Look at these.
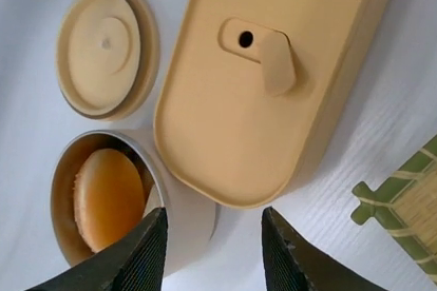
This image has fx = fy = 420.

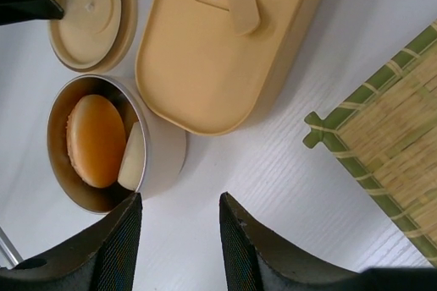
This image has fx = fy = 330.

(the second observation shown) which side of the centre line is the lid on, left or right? left
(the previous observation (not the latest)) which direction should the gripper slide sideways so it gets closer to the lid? left
